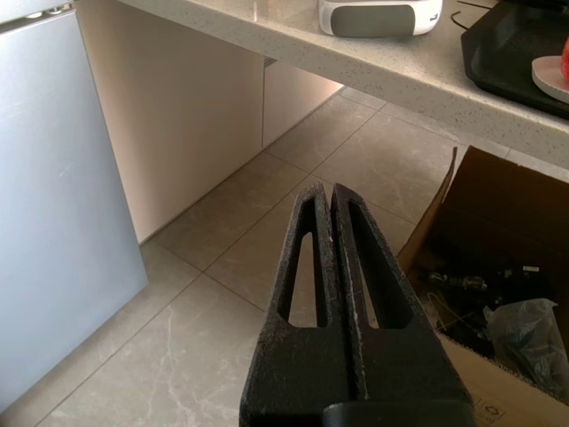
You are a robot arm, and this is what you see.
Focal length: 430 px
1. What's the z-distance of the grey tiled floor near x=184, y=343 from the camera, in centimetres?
119.3
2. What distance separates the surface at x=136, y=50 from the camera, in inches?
39.1
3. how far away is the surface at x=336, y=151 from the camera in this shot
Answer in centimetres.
181.8
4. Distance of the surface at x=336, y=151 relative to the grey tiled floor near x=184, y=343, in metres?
1.011
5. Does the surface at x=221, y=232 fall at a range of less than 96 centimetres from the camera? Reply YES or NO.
NO
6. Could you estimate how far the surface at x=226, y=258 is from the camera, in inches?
55.0
